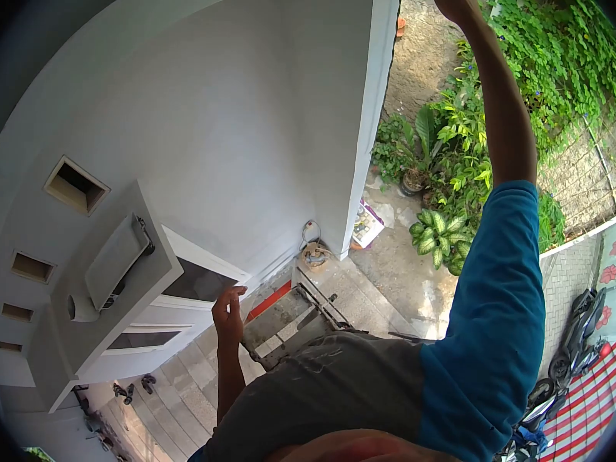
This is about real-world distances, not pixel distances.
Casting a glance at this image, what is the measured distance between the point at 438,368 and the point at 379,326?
8.045 feet

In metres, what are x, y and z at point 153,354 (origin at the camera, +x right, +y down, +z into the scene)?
(-1.572, 1.258, 1.786)

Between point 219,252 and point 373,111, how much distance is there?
1.312 meters

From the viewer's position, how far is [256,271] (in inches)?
90.43

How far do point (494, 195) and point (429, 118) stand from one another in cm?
236.3

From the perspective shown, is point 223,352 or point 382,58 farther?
point 382,58

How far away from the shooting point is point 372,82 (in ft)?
1.925

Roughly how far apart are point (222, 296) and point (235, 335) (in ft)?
0.295

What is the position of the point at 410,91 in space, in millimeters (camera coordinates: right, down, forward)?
(1192, -1618, 2219)

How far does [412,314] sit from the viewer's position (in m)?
2.397

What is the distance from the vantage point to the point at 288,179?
1.395 m

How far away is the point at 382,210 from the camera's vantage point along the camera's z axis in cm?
280.5

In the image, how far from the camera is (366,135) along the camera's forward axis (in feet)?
2.708

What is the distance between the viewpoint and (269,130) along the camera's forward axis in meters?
0.978

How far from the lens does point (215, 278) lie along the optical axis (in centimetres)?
264.8

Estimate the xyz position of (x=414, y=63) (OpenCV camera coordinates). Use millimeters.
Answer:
(1120, -1762, 1844)

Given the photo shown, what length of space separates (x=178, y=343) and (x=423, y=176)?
338.9 centimetres

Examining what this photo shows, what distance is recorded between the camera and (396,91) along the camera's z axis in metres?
2.361

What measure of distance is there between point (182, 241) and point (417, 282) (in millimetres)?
2497
